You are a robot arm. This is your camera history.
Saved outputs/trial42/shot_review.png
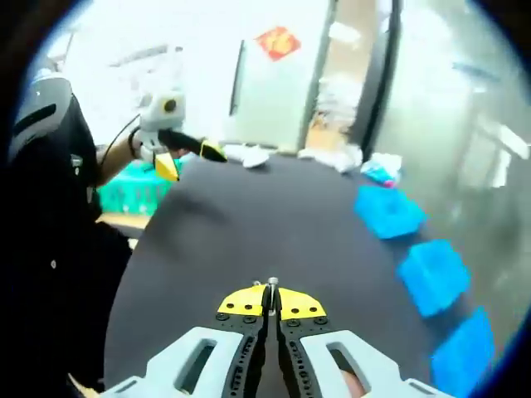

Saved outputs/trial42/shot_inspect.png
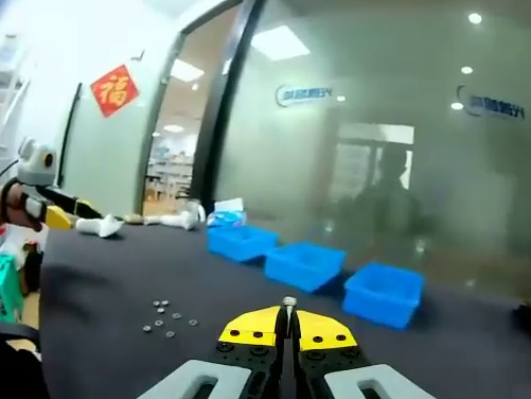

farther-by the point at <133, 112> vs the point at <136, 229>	88.9 cm
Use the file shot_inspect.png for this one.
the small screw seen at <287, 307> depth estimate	11.3 cm
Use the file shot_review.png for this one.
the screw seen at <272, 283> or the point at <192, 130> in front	The screw seen at <272, 283>
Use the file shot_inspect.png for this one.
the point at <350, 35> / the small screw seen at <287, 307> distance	88.7 cm
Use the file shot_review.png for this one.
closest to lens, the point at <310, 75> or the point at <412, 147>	The point at <412, 147>
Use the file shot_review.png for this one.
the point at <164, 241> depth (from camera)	21.3 cm
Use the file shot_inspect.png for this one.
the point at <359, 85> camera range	61.0 cm
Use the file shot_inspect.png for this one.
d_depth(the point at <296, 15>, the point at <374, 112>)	20.0 cm
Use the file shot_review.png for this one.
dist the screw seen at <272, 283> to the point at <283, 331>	5.4 cm
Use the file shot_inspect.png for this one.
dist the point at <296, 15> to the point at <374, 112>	66.1 cm
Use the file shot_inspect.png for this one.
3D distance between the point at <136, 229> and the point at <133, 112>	136.6 cm
